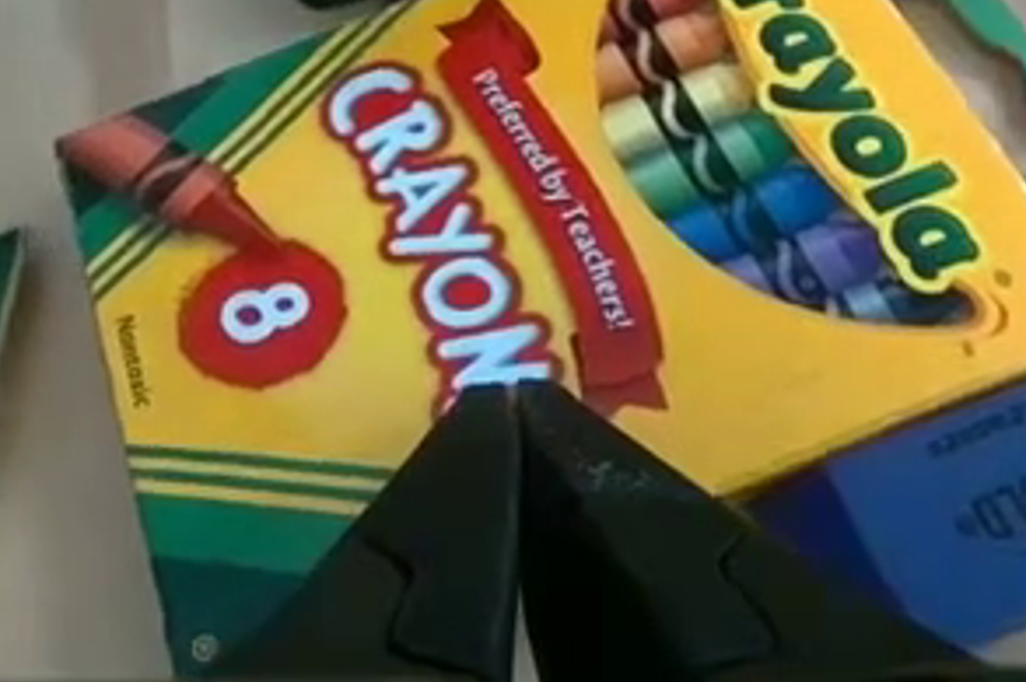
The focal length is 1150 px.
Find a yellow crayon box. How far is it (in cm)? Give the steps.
Position in the image: (632, 180)
Edges: (124, 422), (959, 96)
Span in pixels = sqrt((959 - 124)^2 + (422 - 96)^2) = 896 px
Real span: about 9.5 cm
Distance = focal length * real span / span in pixels = 1150 * 9.5 / 896 = 12.2 cm
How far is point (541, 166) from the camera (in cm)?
12.6
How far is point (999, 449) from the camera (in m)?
0.105
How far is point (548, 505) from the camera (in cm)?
8.9
